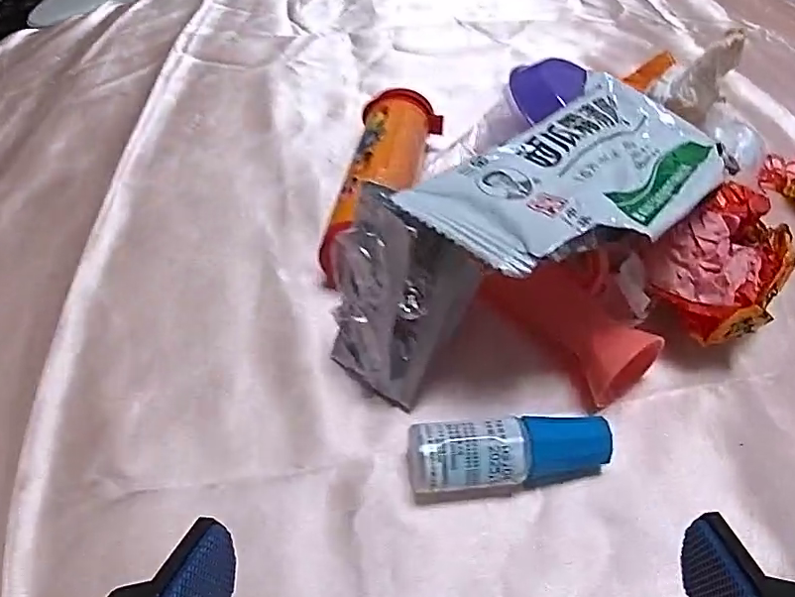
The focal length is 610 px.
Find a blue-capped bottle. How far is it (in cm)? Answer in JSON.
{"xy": [503, 454], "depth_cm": 16.2}
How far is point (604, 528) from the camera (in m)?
0.17
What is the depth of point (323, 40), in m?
0.34
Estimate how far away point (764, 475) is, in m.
0.18
